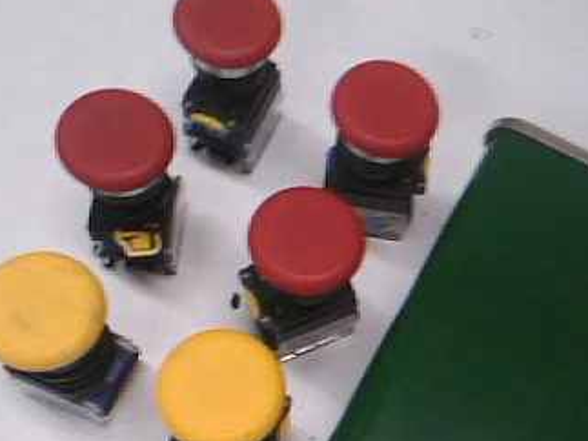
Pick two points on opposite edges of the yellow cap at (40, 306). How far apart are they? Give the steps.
Real size: about 3.7 cm
Edges: (40, 252), (40, 370)
Size in pixels = 370 - 252 = 118 px
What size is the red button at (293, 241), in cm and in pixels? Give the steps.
Real size: about 3.7 cm
Edges: (250, 241), (364, 241)
Size in pixels = 364 - 250 = 114 px
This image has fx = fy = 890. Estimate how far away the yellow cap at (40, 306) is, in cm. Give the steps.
Distance from the camera = focal length * real size / size in pixels = 890 * 3.7 / 118 = 27.9 cm
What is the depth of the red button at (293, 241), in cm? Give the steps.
Distance from the camera = focal length * real size / size in pixels = 890 * 3.7 / 114 = 28.9 cm
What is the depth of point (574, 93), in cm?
40.6
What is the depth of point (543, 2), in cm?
42.3
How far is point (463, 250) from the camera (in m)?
0.296
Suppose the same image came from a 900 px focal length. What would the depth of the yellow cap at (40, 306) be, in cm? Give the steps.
Distance from the camera = focal length * real size / size in pixels = 900 * 3.7 / 118 = 28.2 cm
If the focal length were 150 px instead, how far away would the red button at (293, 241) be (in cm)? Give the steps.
Distance from the camera = focal length * real size / size in pixels = 150 * 3.7 / 114 = 4.9 cm
